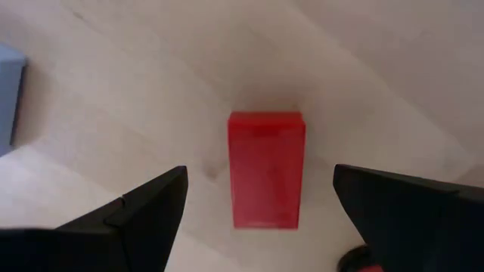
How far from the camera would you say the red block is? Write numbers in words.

twelve centimetres

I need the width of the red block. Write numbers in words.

three centimetres

